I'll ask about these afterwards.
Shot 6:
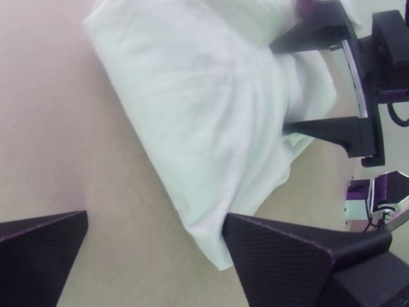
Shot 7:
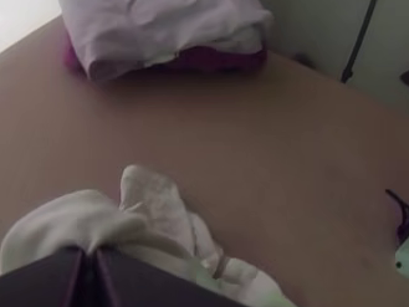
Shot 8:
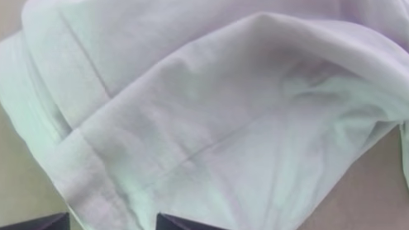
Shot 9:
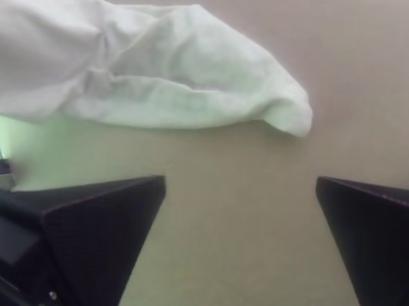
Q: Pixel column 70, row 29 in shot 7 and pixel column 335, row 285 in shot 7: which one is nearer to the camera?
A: Pixel column 335, row 285 in shot 7.
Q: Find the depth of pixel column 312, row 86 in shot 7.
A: 69.1 centimetres.
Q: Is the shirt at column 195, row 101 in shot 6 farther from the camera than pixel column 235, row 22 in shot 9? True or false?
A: False.
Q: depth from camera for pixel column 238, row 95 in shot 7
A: 63.9 centimetres.
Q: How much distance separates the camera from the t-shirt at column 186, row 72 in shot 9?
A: 21.5 centimetres.
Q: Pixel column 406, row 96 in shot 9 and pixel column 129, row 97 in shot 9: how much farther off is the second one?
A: 10.5 centimetres.
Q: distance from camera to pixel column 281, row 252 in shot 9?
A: 20.7 centimetres.
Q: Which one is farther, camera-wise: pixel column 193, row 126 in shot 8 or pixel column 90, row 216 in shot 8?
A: Pixel column 193, row 126 in shot 8.
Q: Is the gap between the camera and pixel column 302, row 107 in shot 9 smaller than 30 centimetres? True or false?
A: True.
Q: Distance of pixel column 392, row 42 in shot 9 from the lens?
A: 14.1 centimetres.
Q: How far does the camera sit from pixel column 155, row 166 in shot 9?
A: 25.5 centimetres.
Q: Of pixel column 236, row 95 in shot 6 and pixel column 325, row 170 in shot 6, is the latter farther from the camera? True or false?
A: True.
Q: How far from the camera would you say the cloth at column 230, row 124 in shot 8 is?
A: 15.5 centimetres.
